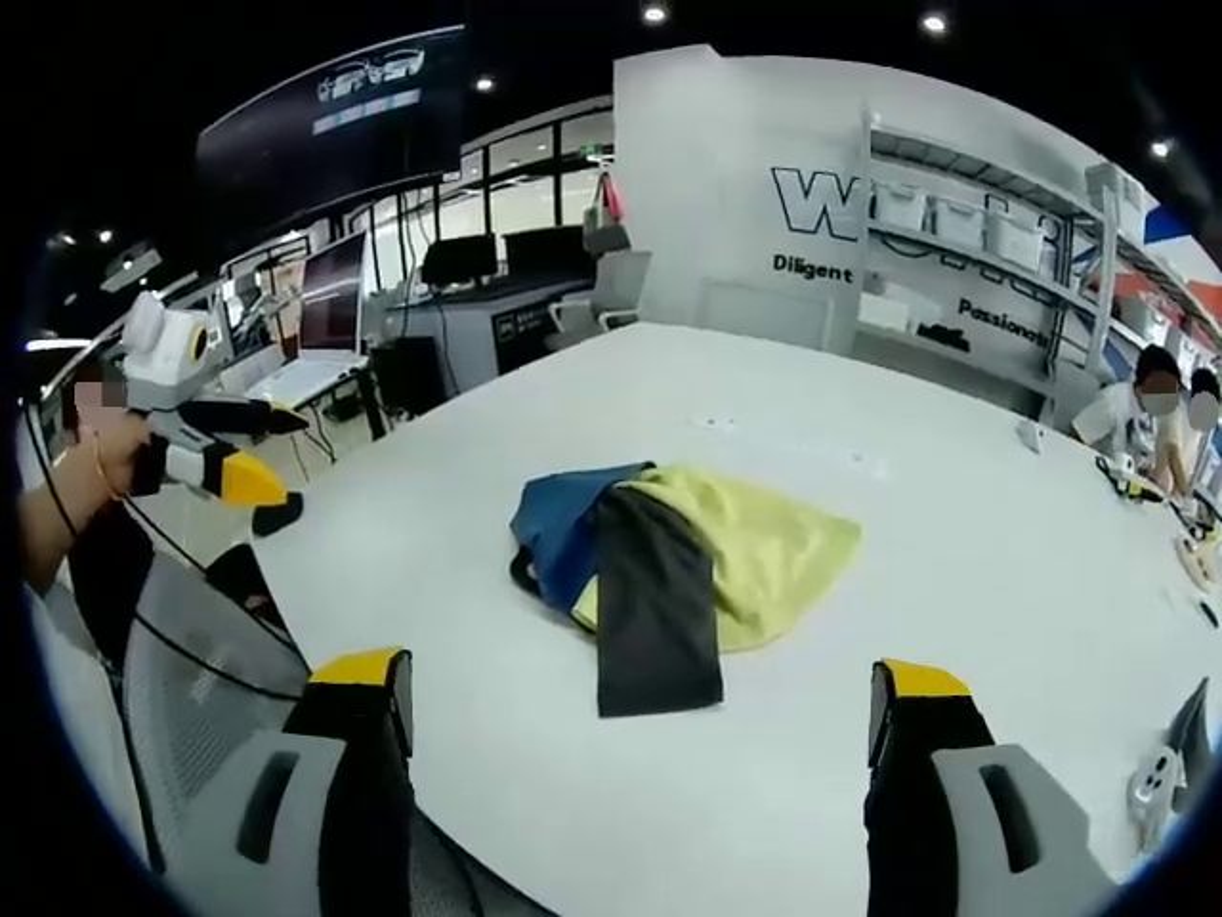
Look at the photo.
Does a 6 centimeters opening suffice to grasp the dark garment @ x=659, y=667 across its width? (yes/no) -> no
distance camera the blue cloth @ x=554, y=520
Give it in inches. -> Somewhere near 13.2 inches.
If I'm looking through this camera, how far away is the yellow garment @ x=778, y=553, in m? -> I'd say 0.358 meters.
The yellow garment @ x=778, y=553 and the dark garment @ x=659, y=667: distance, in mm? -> About 162 millimeters, straight-line.
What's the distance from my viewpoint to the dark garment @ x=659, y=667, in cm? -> Estimated at 26.7 centimeters.
